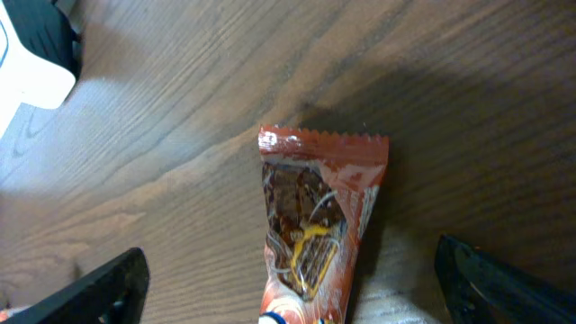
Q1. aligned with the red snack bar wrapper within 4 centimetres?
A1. yes

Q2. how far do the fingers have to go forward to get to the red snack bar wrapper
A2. 2.5 centimetres

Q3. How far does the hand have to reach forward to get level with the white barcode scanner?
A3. 28.4 centimetres

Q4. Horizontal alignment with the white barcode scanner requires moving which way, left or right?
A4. left

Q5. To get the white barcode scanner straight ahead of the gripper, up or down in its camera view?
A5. up

